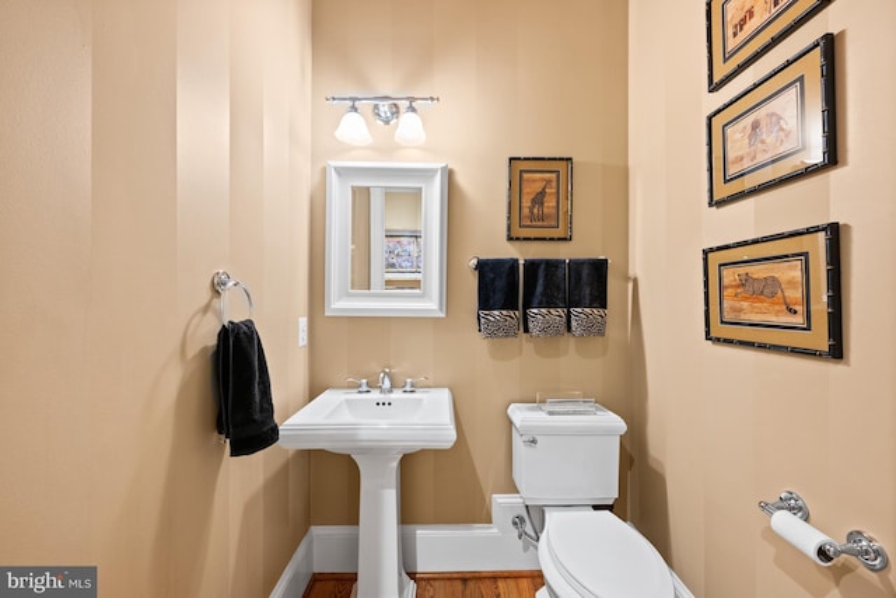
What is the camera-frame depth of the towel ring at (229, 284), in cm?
113.1
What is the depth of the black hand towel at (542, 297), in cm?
180.6
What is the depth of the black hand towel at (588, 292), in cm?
180.3
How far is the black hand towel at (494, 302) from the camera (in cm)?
181.5
